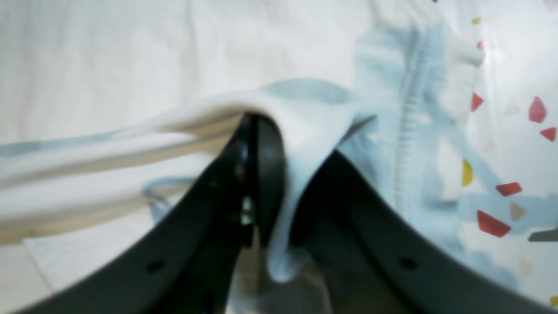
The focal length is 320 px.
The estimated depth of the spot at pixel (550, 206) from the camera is 14.0 centimeters.
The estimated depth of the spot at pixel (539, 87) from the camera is 14.6 centimeters.
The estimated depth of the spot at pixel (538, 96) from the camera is 14.5 centimeters.
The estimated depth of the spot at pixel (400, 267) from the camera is 5.7 centimeters.
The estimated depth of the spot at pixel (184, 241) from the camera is 6.5 centimeters.
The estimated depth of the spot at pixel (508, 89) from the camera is 14.8 centimeters.
